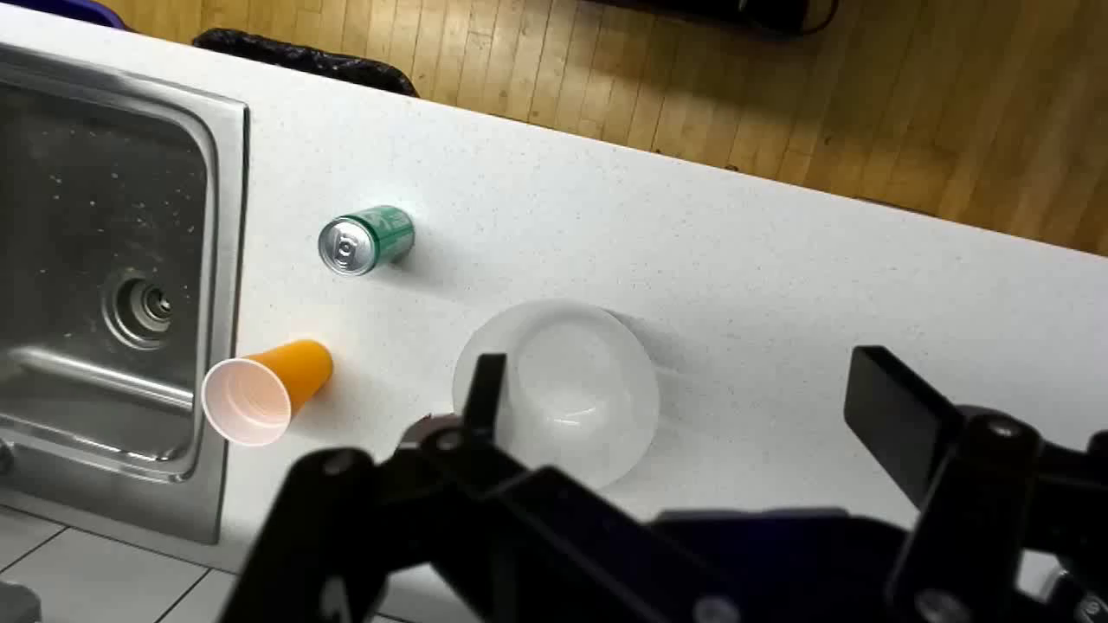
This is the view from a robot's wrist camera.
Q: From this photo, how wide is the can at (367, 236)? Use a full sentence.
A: The true width of the can at (367, 236) is 5.3 cm.
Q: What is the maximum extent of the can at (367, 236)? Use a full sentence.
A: Measured along its longest side, the can at (367, 236) is about 9.9 cm.
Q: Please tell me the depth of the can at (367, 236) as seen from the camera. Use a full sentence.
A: The estimated depth of the can at (367, 236) from the camera is 56.8 cm.
